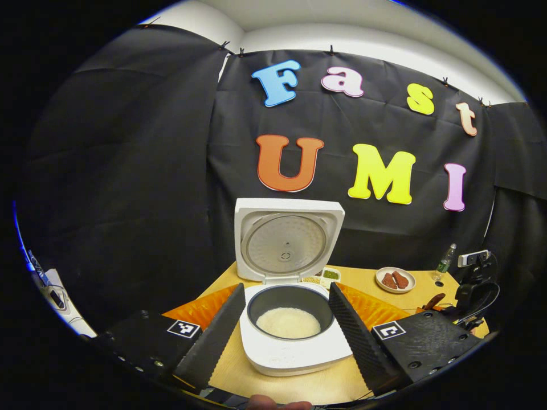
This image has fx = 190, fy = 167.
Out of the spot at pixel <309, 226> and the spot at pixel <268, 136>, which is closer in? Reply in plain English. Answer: The spot at pixel <309, 226>, it seems.
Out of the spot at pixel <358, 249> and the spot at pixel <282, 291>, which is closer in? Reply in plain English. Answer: The spot at pixel <282, 291>, it seems.
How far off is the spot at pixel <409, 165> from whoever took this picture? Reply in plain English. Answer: Depth: 657 millimetres.
